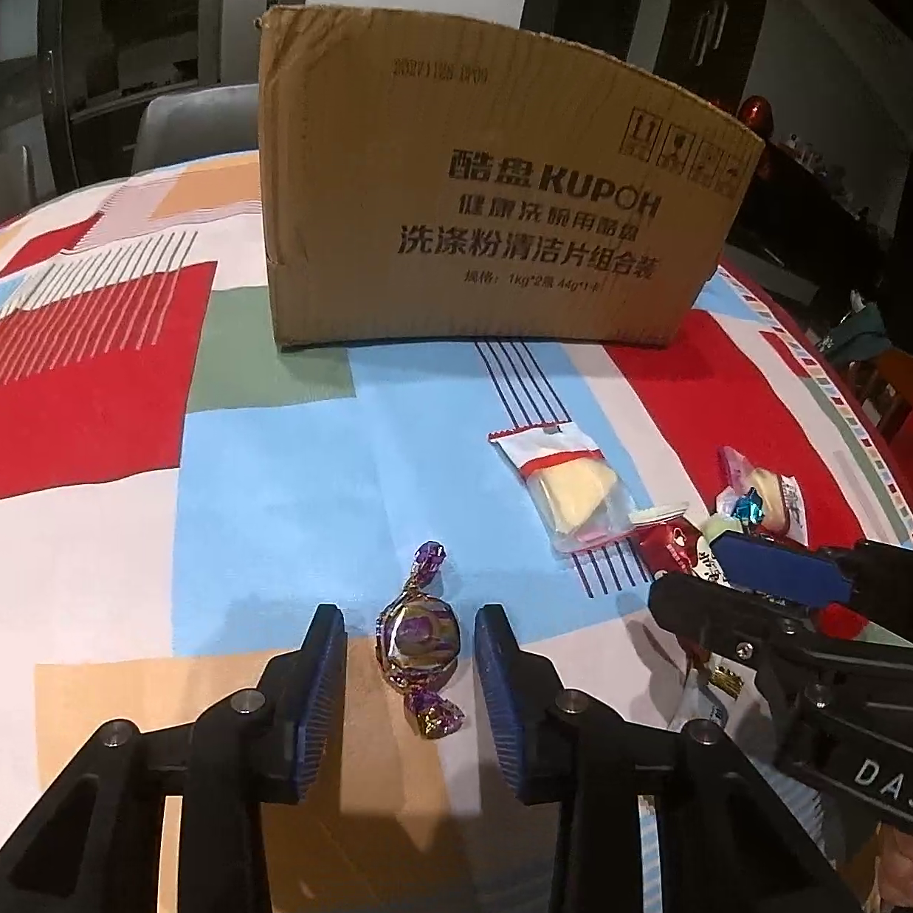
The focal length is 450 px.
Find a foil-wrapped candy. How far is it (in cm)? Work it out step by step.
Pixel: (415, 627)
Opposite edges: (376, 642), (460, 638)
Size in the image = sqrt((460 - 376)**2 + (642 - 638)**2) = 84 px
Actual size ~ 2.2 cm
Depth = focal length * actual size / size in the image = 450 * 2.2 / 84 = 11.8 cm
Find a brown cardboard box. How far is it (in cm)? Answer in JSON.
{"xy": [460, 178], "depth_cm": 13.7}
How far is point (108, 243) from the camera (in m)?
0.27
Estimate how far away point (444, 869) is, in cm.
9.3
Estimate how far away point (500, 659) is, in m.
0.09
